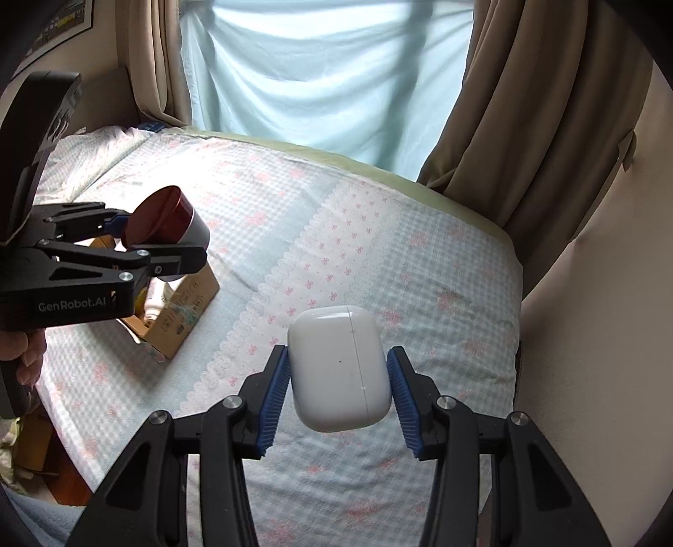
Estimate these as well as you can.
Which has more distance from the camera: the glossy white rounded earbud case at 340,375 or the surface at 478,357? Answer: The surface at 478,357
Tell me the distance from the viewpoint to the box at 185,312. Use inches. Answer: Roughly 14.5in
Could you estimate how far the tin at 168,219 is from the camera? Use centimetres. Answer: Roughly 12.0cm
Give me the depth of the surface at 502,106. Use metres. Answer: Roughly 0.384m
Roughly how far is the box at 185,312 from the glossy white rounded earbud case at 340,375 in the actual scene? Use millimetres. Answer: Roughly 364mm
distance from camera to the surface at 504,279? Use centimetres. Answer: Roughly 51.9cm
